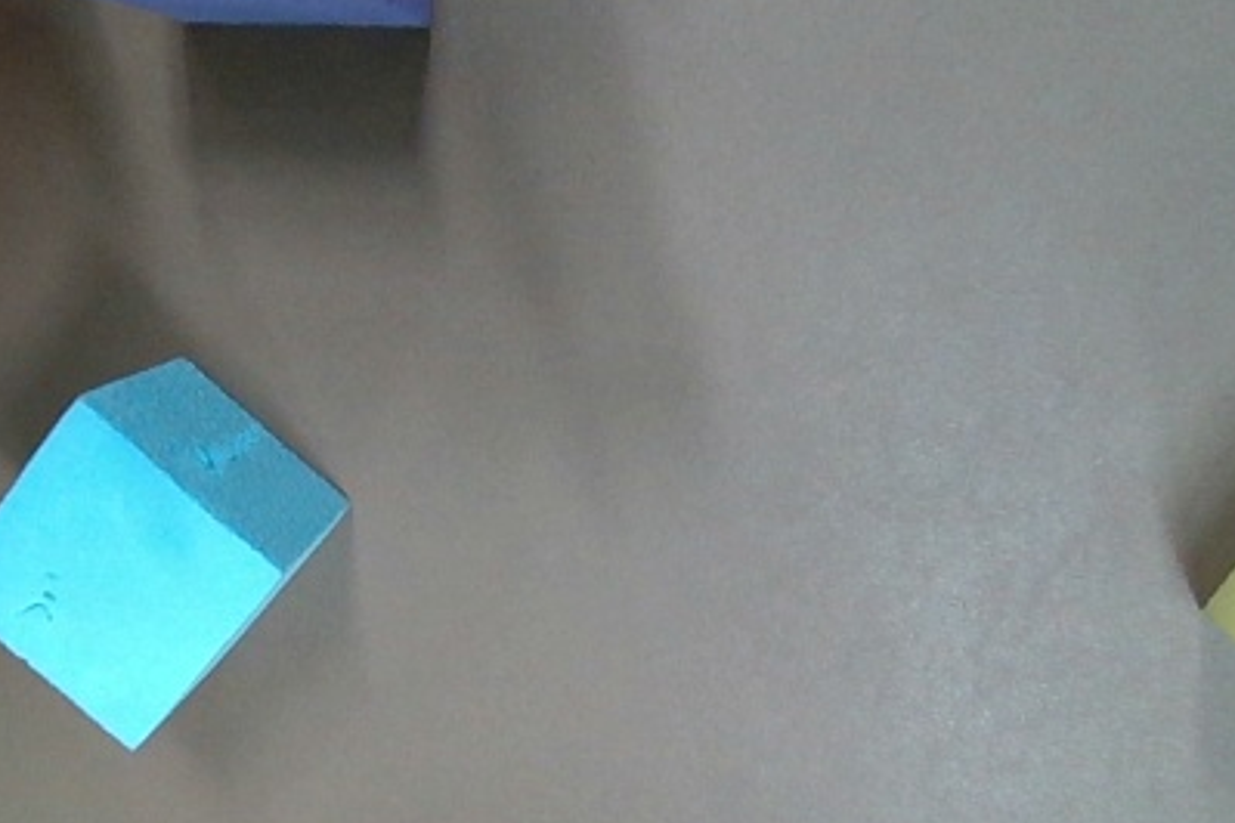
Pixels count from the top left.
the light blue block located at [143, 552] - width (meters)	0.079
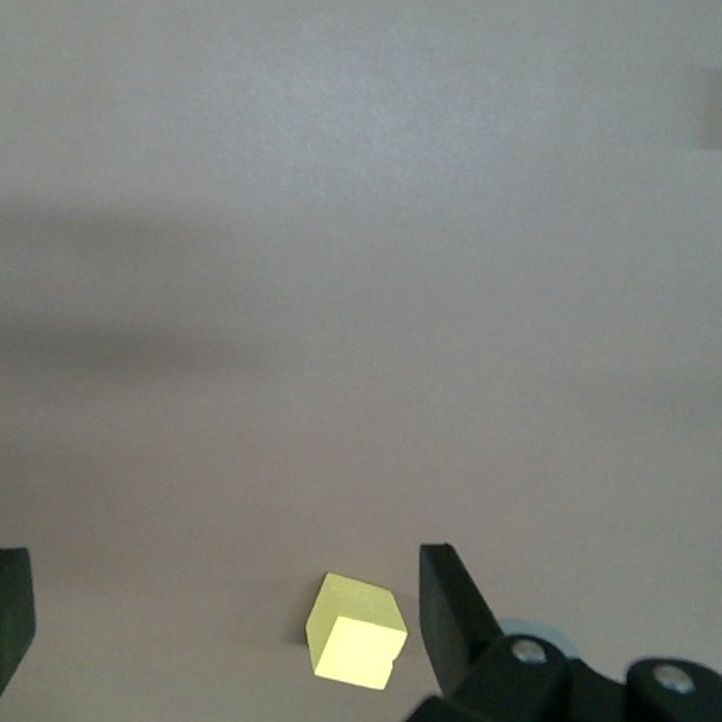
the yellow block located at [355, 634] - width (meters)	0.083
